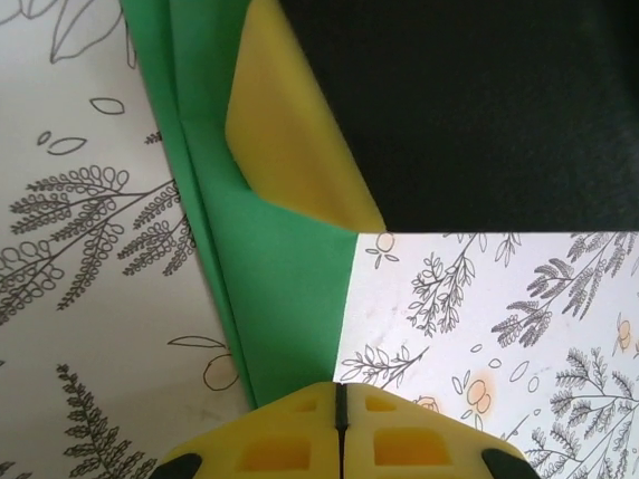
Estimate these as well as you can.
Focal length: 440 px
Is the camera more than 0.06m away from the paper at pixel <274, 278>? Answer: yep
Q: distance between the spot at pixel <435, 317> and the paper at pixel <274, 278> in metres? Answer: approx. 0.056m
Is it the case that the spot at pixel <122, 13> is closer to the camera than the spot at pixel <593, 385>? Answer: yep
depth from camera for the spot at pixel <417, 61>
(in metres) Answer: approx. 0.050m
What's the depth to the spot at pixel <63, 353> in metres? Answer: approx. 0.080m
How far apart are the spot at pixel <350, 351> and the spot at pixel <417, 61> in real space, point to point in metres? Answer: approx. 0.080m
